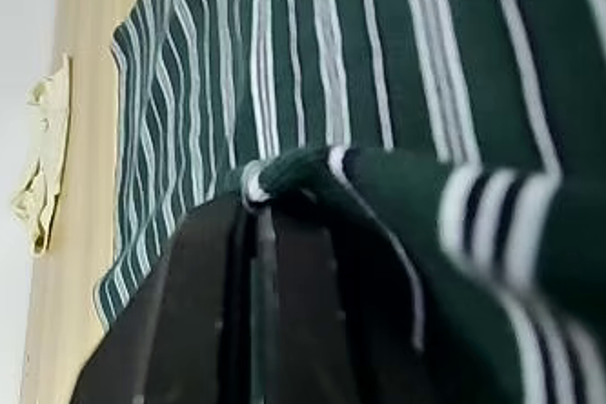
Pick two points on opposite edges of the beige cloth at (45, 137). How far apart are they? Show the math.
True size ~ 20.6 cm
Opposite edges: (30, 236), (55, 73)
Size in pixels = sqrt((55 - 30)**2 + (236 - 73)**2) = 165 px
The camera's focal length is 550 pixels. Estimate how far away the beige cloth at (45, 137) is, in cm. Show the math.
Distance from the camera = focal length * true size / size in pixels = 550 * 20.6 / 165 = 68.7 cm
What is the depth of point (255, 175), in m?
0.090
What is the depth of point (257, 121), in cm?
15.6
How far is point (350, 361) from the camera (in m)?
0.060
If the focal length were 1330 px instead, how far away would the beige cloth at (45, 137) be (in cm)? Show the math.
Distance from the camera = focal length * true size / size in pixels = 1330 * 20.6 / 165 = 166.0 cm
